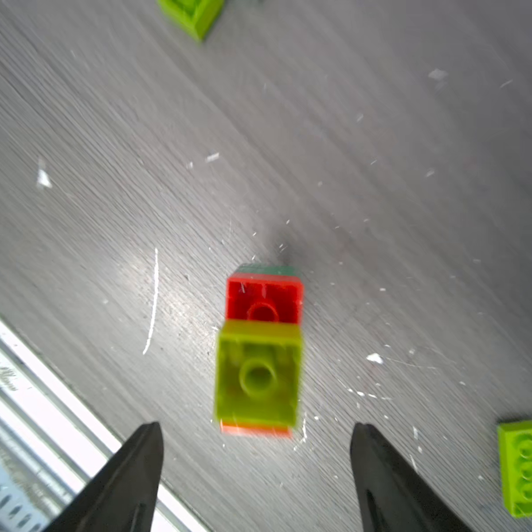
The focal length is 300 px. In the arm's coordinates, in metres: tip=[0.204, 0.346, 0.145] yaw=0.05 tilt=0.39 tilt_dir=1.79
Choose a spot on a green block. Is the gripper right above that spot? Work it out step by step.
Green block: pixel (258, 373)
Spot straight below the gripper: (269, 411)
Offset right in the image ≈ -0.004 m
Offset up in the image ≈ 0.011 m
Image right, in the arm's axes = (cos(yaw), sin(yaw)) = (cos(0.05), sin(0.05)) = (0.999, 0.050)
Image up, in the arm's axes = (-sin(yaw), cos(yaw)) = (-0.050, 0.999)
Move = offset right × image right + offset up × image up = -0.004 × (0.999, 0.050) + 0.011 × (-0.050, 0.999) = (-0.005, 0.011) m
Goal = tip + move = (0.204, 0.346) + (-0.005, 0.011) = (0.199, 0.357) m
Distance to move = √((-0.005)² + 0.011²) = 0.012 m
Lined up (within 0.02 m)? 0.012 < 0.02, so yes
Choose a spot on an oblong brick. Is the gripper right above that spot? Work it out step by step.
Oblong brick: pixel (527, 467)
Spot straight below the gripper: (269, 411)
Offset right in the image ≈ 0.186 m
Offset up in the image ≈ -0.094 m
Image right, in the arm's axes = (cos(yaw), sin(yaw)) = (cos(0.05), sin(0.05)) = (0.999, 0.050)
Image up, in the arm's axes = (-sin(yaw), cos(yaw)) = (-0.050, 0.999)
Move = offset right × image right + offset up × image up = 0.186 × (0.999, 0.050) + (-0.094) × (-0.050, 0.999) = (0.191, -0.085) m
Goal = tip + move = (0.204, 0.346) + (0.191, -0.085) = (0.395, 0.261) m
Distance to move = √(0.191² + (-0.085)²) = 0.209 m
Lined up (within 0.02 m)? 0.209 ≥ 0.02, so no
